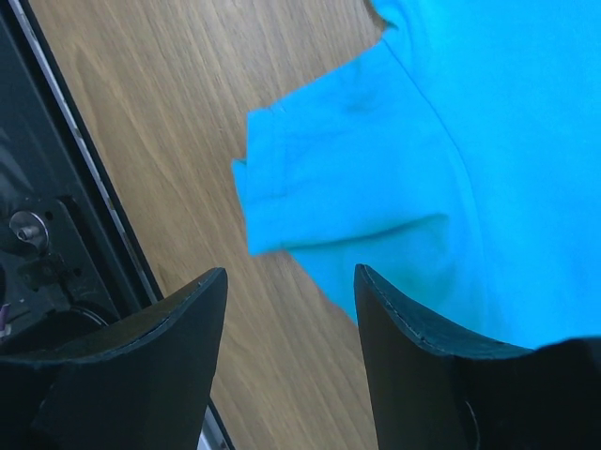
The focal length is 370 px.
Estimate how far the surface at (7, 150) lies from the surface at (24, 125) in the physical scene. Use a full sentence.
The surface at (24, 125) and the surface at (7, 150) sit about 2.3 cm from each other.
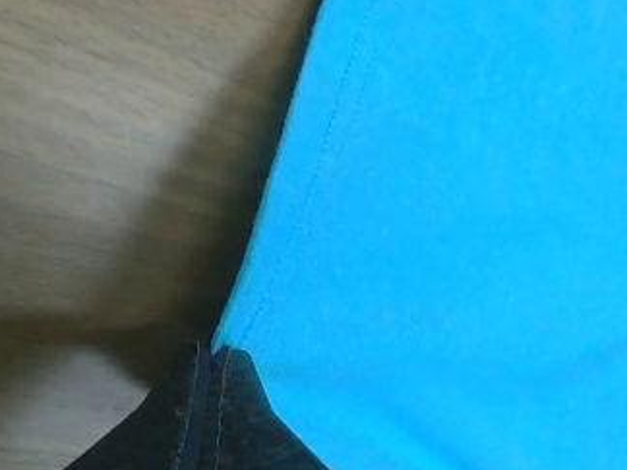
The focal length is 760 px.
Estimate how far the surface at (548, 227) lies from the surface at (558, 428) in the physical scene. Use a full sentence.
The surface at (558, 428) and the surface at (548, 227) sit about 7.2 cm from each other.
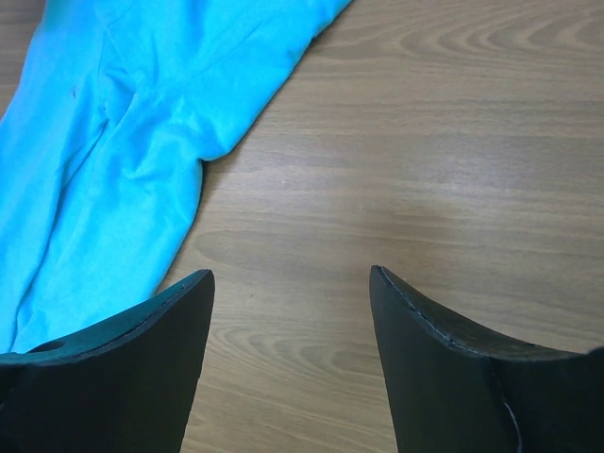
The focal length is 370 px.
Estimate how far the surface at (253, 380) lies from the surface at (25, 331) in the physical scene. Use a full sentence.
The surface at (25, 331) and the surface at (253, 380) sit about 23.6 cm from each other.
